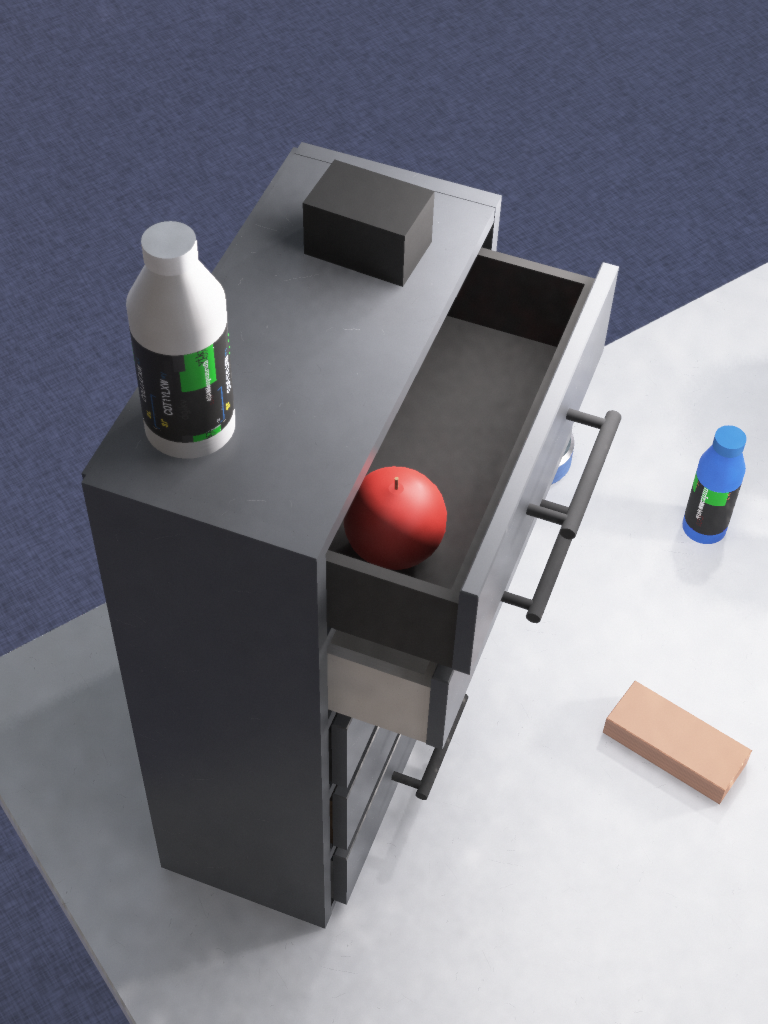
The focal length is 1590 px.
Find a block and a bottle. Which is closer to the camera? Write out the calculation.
Block: at (368, 222), depth: about 104.7 cm
Bottle: at (716, 487), depth: about 154.6 cm
Compare the depths: 104.7 < 154.6
Answer: block
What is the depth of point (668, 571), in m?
1.59
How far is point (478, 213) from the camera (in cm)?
112.3
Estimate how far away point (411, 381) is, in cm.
103.8
